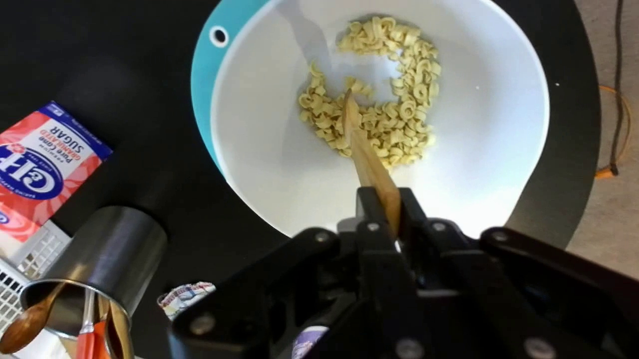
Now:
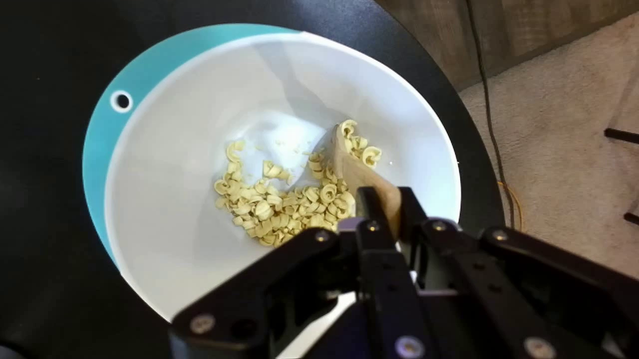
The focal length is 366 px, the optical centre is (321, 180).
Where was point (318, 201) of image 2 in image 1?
[397, 117]
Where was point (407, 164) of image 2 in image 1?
[493, 89]
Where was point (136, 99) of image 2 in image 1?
[231, 35]
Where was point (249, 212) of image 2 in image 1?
[331, 126]
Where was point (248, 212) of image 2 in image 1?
[330, 126]
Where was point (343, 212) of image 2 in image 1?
[423, 126]
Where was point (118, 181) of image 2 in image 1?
[220, 106]
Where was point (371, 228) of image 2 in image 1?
on the gripper
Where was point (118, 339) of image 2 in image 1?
[223, 218]
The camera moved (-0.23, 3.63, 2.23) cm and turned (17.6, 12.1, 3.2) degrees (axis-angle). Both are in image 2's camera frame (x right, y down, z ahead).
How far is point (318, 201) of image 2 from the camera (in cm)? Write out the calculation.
In image 1: (397, 117)
Lens distortion: small
Without the rotation = (397, 117) rotated by (-17.6, -12.1, -3.2) degrees = (317, 229)
Disparity in y = 229 - 201 = 28 px
Pixels from centre = 229 - 180 = 49 px
Depth = (focal length × move down - pixels from centre × move ahead) / disparity = (366 × 3.63 - 49 × 2.23) / 28 = (1328.58 - 109.27) / 28 = 1219.31 / 28 = 43.5 cm
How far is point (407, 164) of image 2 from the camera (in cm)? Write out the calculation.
In image 1: (493, 89)
Lens distortion: small
Without the rotation = (493, 89) rotated by (-17.6, -12.1, -3.2) degrees = (400, 199)
Disparity in y = 199 - 164 = 35 px
Pixels from centre = 199 - 180 = 19 px
Depth = (focal length × move down - pixels from centre × move ahead) / disparity = (366 × 3.63 - 19 × 2.23) / 35 = (1328.58 - 42.37) / 35 = 1286.21 / 35 = 36.7 cm
